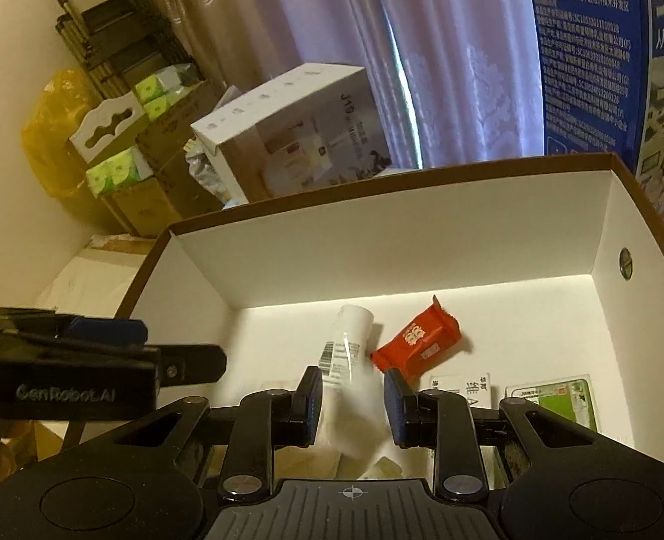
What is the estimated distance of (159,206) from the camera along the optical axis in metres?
1.00

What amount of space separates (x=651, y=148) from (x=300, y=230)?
25.3 centimetres

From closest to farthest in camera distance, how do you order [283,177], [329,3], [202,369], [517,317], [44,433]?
[202,369] < [517,317] < [283,177] < [44,433] < [329,3]

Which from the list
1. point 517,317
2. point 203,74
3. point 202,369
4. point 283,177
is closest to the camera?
point 202,369

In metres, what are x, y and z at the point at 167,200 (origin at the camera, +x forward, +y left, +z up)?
(0.968, 0.460, 0.197)

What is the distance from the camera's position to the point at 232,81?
4.827ft

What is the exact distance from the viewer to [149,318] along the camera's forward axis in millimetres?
259

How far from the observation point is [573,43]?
0.17m

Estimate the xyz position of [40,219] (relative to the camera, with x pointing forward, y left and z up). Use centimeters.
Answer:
(119.4, 120.2, 22.1)

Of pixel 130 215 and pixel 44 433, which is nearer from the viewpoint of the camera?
pixel 44 433

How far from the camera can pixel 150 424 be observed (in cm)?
7.5

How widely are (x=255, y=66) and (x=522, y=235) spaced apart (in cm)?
147.2

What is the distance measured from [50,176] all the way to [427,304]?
1.44m

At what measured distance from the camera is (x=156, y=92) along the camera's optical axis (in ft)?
3.53

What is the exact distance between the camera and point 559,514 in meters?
0.04

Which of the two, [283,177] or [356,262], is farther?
[283,177]

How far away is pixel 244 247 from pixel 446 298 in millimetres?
167

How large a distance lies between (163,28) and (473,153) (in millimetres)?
1509

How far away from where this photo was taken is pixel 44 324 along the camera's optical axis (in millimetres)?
170

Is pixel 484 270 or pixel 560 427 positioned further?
pixel 484 270

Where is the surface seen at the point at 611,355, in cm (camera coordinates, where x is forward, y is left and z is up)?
(20.7, -19.8, -5.9)

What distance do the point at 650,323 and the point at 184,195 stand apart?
1081mm

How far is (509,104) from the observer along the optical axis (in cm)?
105.8
